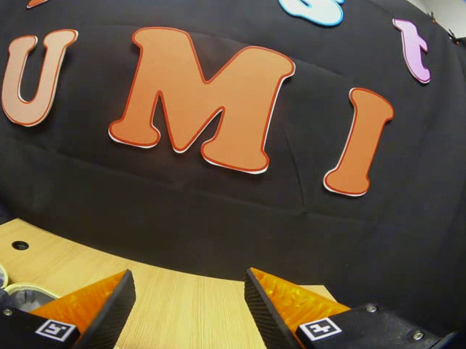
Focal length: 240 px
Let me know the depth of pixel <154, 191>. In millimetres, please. That's 547 millimeters.
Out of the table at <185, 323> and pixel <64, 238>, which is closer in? The closer one is the table at <185, 323>.
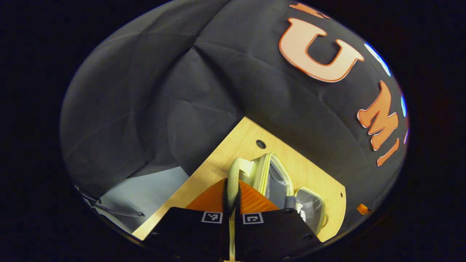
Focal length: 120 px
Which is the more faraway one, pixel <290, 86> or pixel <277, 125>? I think pixel <277, 125>.
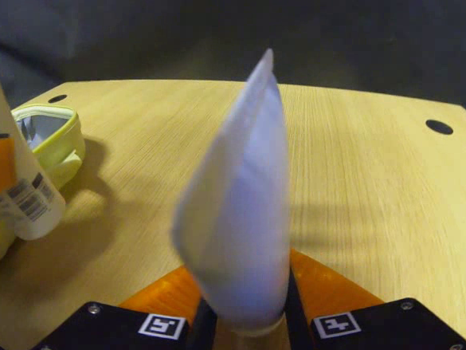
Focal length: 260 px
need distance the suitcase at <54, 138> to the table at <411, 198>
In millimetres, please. Looks like 404 millimeters.
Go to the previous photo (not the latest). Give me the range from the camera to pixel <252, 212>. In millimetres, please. Depth: 67 millimeters.
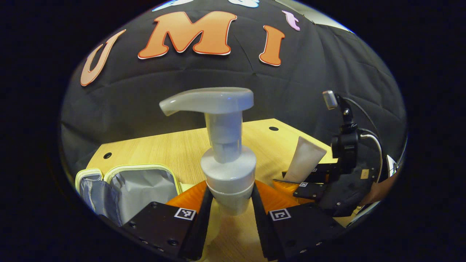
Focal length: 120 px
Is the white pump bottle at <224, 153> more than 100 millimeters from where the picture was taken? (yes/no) no
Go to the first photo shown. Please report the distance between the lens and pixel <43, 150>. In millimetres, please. Its depth is about 495 millimeters.
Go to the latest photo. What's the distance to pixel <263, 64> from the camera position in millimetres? 448 millimeters or so.
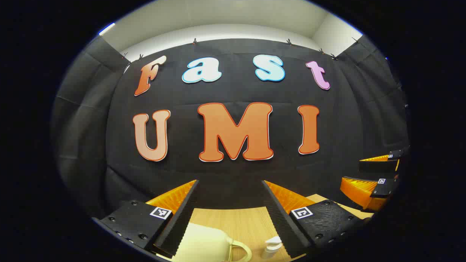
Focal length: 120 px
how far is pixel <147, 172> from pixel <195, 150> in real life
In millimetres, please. 315 millimeters or so.
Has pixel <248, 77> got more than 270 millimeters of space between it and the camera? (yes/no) yes
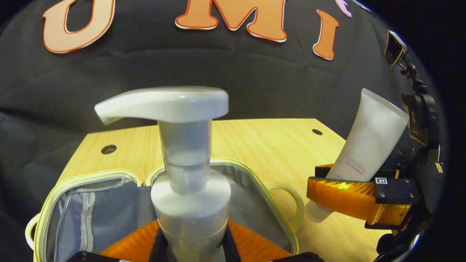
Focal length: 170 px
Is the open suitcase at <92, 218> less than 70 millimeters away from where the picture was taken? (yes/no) no
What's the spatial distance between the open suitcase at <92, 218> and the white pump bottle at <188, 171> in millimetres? ~273 millimeters
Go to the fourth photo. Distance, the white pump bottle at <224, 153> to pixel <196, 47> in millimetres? Around 447 millimeters, point to point.
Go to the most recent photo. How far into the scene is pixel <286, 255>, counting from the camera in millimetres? Estimated at 74 millimeters.
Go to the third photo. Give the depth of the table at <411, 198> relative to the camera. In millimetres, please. I'd say 245 millimeters.
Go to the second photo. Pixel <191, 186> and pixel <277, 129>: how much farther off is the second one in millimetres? My estimate is 336 millimeters.
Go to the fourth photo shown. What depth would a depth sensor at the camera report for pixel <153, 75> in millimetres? It's about 308 millimeters away.
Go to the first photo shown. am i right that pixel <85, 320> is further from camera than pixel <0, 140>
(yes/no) no
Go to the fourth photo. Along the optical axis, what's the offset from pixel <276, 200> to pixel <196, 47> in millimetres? Pixel <196, 47> is farther by 213 millimeters.
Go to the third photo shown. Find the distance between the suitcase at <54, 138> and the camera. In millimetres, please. The suitcase at <54, 138> sits about 238 millimeters away.
